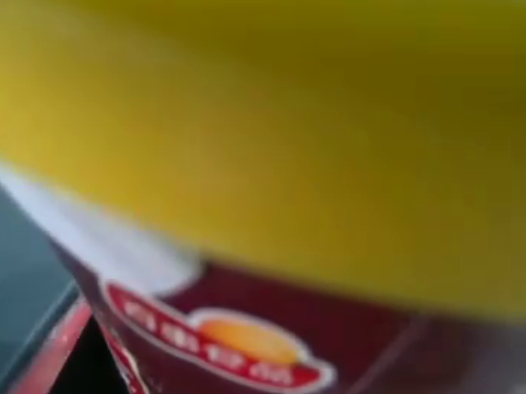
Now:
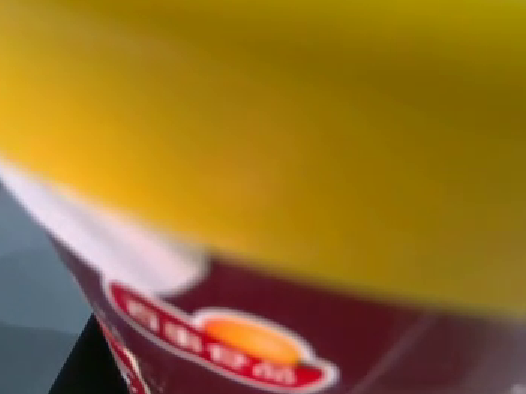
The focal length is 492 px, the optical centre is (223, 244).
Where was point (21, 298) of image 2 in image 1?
[2, 200]
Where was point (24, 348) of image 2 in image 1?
[2, 236]
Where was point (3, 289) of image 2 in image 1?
out of view
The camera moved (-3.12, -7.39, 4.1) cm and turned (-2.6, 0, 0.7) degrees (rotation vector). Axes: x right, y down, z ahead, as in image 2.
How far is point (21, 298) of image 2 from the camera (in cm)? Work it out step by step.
Same point in image 1: (2, 200)
Lens distortion: small
With the camera's turn undone = (2, 200) rotated by (2.6, 0, -0.7) degrees = (0, 180)
Shift in y = 180 - 298 = -118 px
Pixels from centre = 180 - 244 = -64 px
Depth = (focal length * move down - pixels from centre * move ahead) / shift = (492 * (-7.39) - (-64) * 4.1) / (-118) = (-3635.88 - (-262.4)) / (-118) = -3373.48 / (-118) = 28.6 cm
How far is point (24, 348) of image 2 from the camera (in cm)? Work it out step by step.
Same point in image 1: (2, 236)
Lens distortion: small
With the camera's turn undone = (2, 236) rotated by (2.6, 0, -0.7) degrees = (1, 216)
Shift in y = 216 - 348 = -132 px
Pixels from centre = 216 - 244 = -28 px
Depth = (focal length * move down - pixels from centre * move ahead) / shift = (492 * (-7.39) - (-28) * 4.1) / (-132) = (-3635.88 - (-114.8)) / (-132) = -3521.08 / (-132) = 26.7 cm
